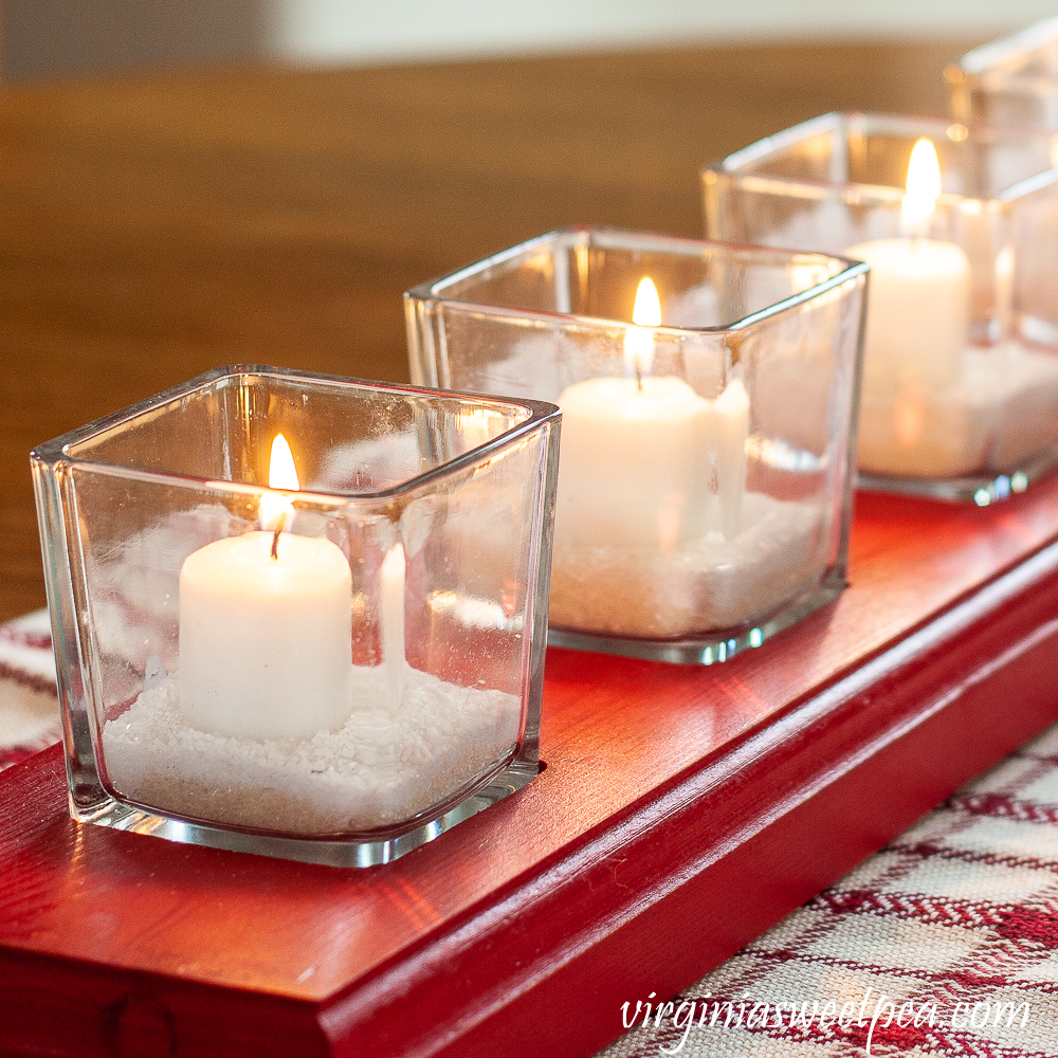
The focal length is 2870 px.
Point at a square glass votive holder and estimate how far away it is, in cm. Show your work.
Pixel: (297, 612)
Edge pixels: (56, 658), (547, 561)
Size in the image = sqrt((547 - 56)^2 + (658 - 561)^2) = 500 px
Real size: about 10.5 cm
Depth = focal length * real size / size in the image = 2870 * 10.5 / 500 = 60.3 cm
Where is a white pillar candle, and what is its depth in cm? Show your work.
Pixel: (268, 626)
Edge pixels: (259, 736), (280, 434)
Size in the image = sqrt((280 - 259)^2 + (736 - 434)^2) = 303 px
Real size: about 6.3 cm
Depth = focal length * real size / size in the image = 2870 * 6.3 / 303 = 59.7 cm
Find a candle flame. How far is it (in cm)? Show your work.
Pixel: (638, 331)
Edge pixels: (635, 377), (650, 277)
Size in the image = sqrt((650 - 635)^2 + (377 - 277)^2) = 101 px
Real size: about 2.4 cm
Depth = focal length * real size / size in the image = 2870 * 2.4 / 101 = 68.2 cm
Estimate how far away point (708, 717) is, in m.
0.67
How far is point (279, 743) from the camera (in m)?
0.60
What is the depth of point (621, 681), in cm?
69.4
